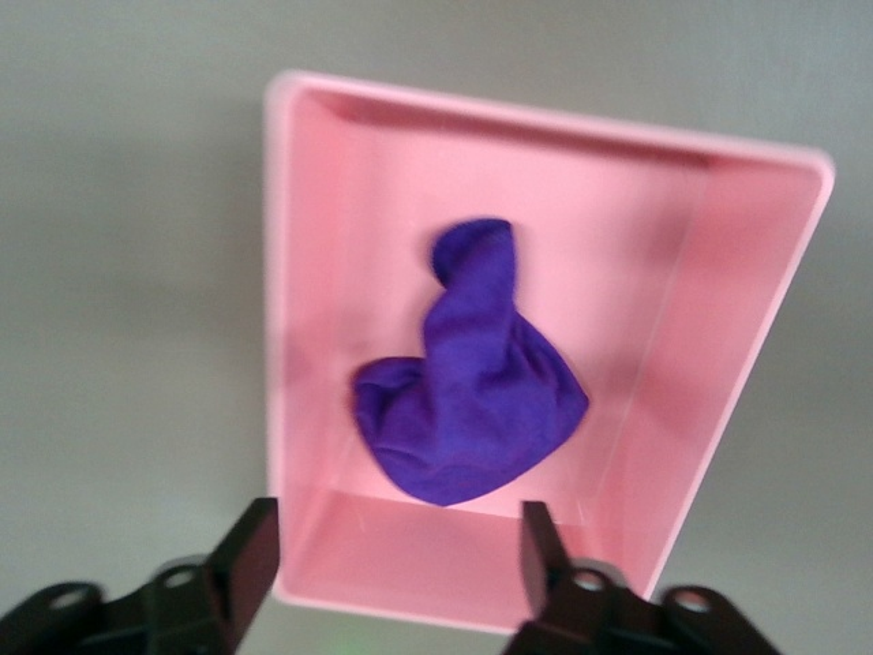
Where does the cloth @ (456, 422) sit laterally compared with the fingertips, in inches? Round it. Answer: 1 in right
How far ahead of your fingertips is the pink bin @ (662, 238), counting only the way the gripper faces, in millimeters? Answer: 185 mm
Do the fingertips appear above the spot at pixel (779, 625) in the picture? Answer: yes
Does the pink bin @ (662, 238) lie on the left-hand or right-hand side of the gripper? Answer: right
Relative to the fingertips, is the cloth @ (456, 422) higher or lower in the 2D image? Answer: higher
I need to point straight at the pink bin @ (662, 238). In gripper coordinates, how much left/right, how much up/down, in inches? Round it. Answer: 6 in right, then 4 in up
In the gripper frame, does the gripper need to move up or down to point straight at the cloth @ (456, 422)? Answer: down
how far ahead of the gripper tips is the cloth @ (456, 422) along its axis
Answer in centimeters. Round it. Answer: 19 cm
